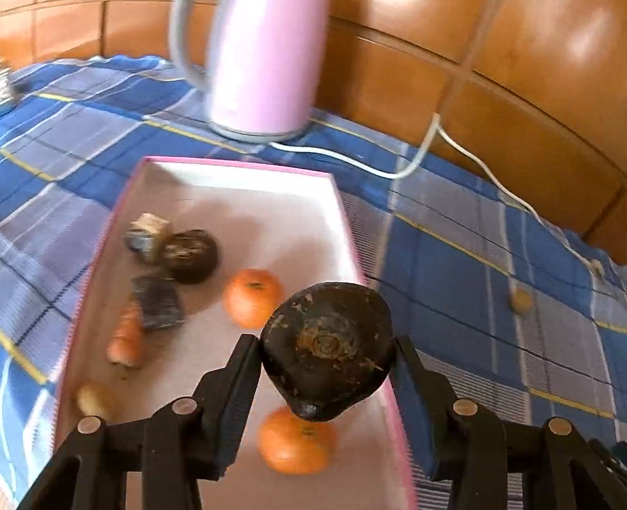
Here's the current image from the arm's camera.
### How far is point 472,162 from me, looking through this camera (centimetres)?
Its depth is about 48.5 cm.

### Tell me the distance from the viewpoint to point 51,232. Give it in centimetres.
Maybe 22.6 cm.

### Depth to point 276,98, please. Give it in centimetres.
It's 35.7 cm away.

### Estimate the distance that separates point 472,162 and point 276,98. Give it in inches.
Straight line: 13.0 in.

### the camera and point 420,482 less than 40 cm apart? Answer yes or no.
Yes.

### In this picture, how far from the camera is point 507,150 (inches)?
Point 507,150 sits about 18.4 in away.

